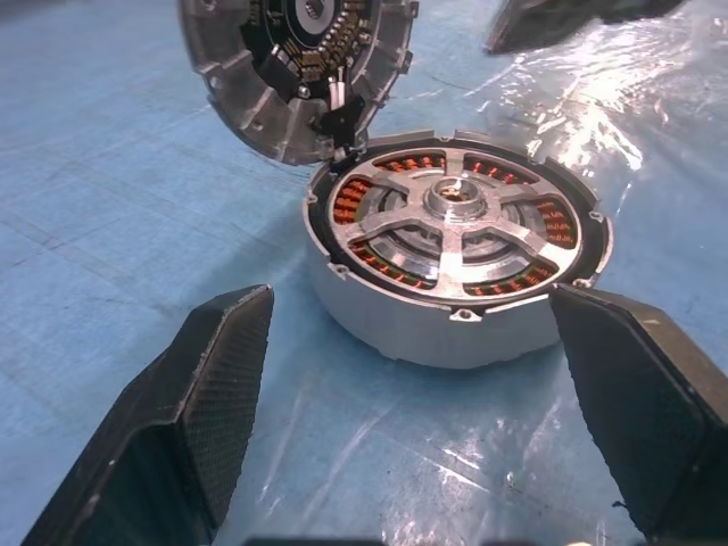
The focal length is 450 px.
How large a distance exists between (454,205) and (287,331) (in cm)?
6.5

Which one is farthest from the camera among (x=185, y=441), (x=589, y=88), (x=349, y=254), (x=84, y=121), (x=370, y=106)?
(x=589, y=88)

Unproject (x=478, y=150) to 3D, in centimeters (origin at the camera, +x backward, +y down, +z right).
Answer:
(-16.7, -4.6, 4.1)

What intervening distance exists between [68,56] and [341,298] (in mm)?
326

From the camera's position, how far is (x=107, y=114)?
0.808ft

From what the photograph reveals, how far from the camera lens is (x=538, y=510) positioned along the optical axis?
0.11m

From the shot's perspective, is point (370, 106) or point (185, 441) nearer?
point (185, 441)

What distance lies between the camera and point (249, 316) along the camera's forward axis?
90 mm

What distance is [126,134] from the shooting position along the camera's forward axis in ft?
0.75

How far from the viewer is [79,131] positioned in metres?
0.23

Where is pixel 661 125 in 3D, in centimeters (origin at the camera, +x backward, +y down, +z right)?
(-26.3, -8.8, 17.4)

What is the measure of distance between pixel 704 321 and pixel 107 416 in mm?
178

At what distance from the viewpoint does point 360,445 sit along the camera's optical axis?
117mm

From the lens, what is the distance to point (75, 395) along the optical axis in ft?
0.41

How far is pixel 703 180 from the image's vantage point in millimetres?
221

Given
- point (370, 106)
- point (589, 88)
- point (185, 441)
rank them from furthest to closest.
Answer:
1. point (589, 88)
2. point (370, 106)
3. point (185, 441)

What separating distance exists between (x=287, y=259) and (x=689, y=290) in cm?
14.9

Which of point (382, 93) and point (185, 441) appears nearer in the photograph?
point (185, 441)

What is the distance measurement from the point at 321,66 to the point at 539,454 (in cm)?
12.9

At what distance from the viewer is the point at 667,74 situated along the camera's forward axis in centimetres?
31.6

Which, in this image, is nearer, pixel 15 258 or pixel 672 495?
pixel 672 495

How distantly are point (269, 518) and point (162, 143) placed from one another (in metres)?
0.19

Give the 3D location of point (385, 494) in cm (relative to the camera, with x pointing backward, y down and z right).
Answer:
(-10.9, 5.4, 0.4)
